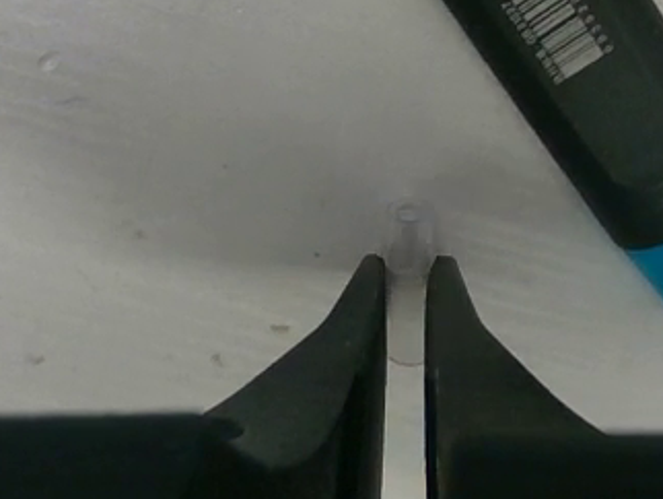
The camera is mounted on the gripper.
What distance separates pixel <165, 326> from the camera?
about 0.17m
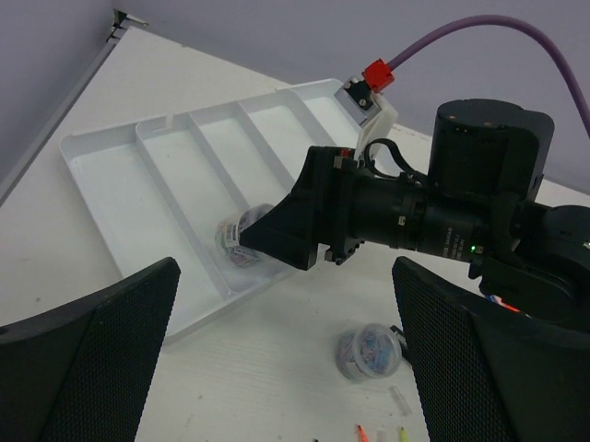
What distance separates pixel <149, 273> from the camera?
about 0.13m
